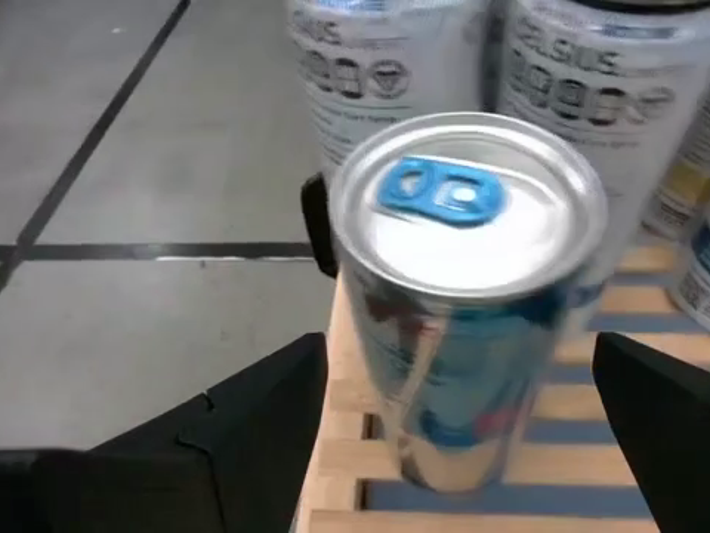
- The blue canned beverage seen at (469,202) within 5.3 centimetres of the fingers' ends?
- yes
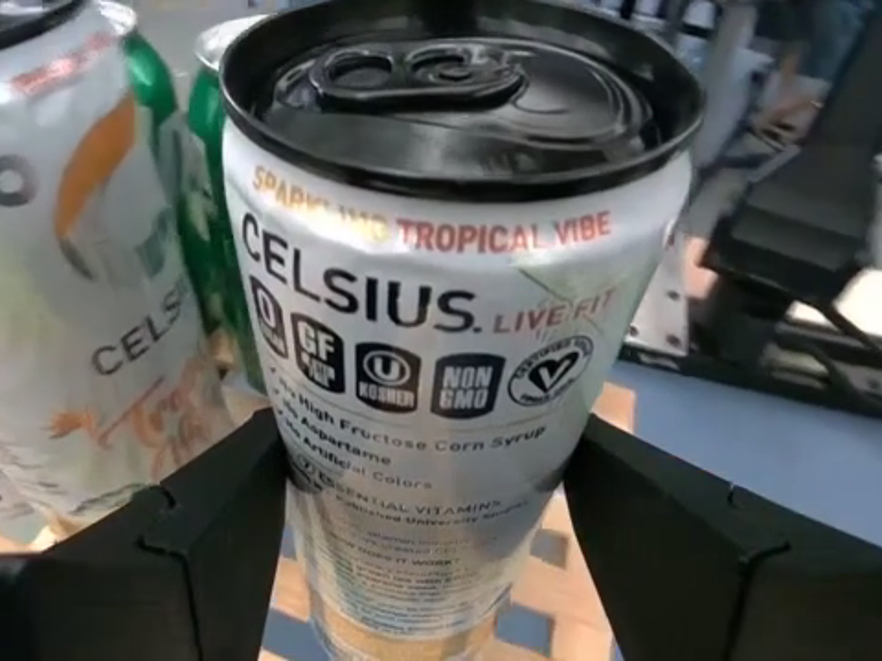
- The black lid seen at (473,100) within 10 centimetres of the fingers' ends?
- yes
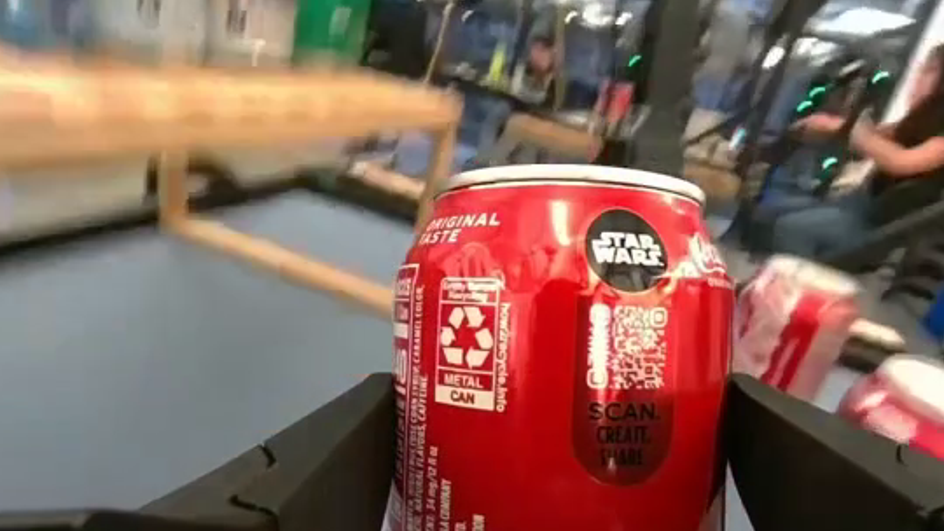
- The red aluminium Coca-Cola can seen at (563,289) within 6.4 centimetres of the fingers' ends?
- yes
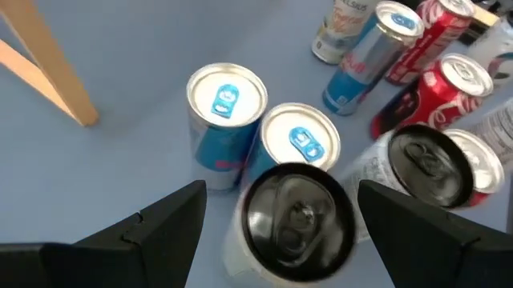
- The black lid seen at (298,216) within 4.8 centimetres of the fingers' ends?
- yes
